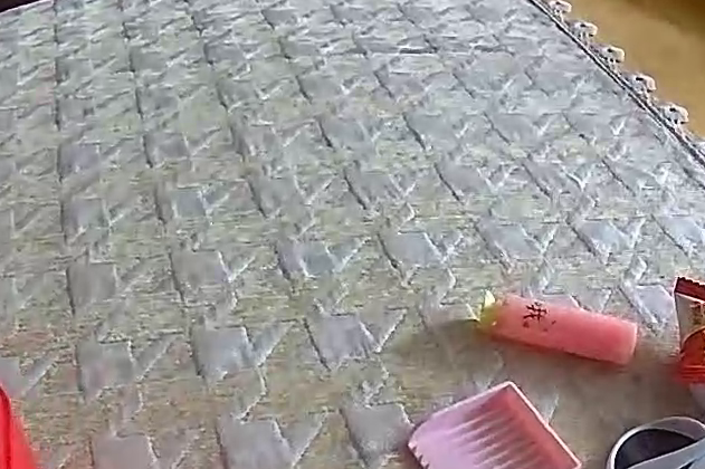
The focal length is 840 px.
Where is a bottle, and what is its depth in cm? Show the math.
Position in the image: (537, 323)
Edge pixels: (480, 309), (635, 342)
Size in the image = √((635 - 480)² + (342 - 309)²) = 158 px
Actual size ≈ 6.0 cm
Distance = focal length × actual size / size in the image = 840 × 6.0 / 158 = 31.9 cm
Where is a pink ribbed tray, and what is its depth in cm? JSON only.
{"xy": [487, 449], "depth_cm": 28.2}
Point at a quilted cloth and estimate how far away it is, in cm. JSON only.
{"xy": [215, 211], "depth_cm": 35.5}
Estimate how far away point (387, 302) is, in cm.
32.8
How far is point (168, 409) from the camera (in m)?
0.282
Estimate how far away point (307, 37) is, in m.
0.470
